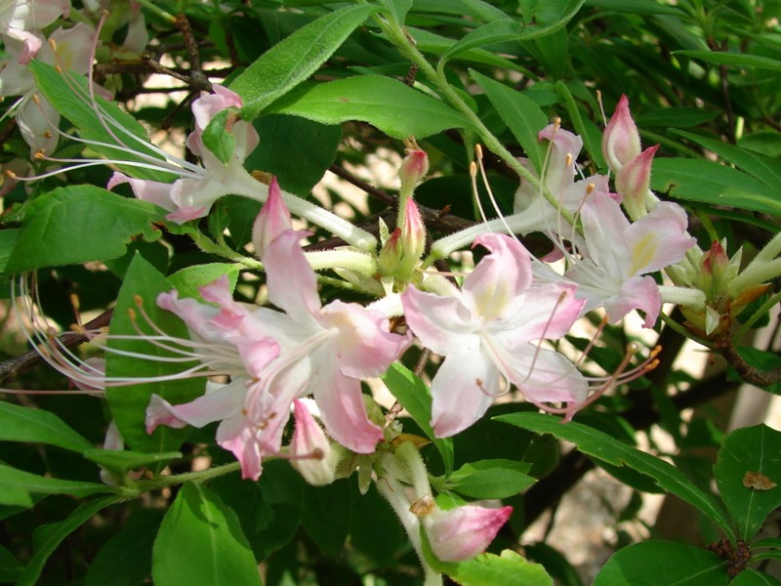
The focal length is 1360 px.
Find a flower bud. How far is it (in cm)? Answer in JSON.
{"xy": [463, 530], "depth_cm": 30.0}
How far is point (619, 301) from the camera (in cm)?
32.0
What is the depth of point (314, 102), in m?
0.322
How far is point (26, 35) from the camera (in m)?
0.384
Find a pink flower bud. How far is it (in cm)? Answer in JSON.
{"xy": [310, 448], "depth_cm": 29.7}
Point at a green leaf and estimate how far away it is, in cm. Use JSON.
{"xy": [623, 458], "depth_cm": 32.3}
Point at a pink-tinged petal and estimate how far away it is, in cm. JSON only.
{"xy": [196, 408], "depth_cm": 29.7}
